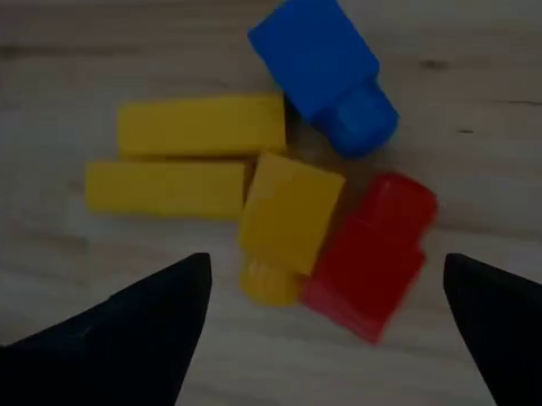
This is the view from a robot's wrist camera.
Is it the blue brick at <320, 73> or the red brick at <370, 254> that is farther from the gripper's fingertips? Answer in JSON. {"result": "blue brick"}
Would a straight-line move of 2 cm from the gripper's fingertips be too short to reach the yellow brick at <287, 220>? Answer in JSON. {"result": true}
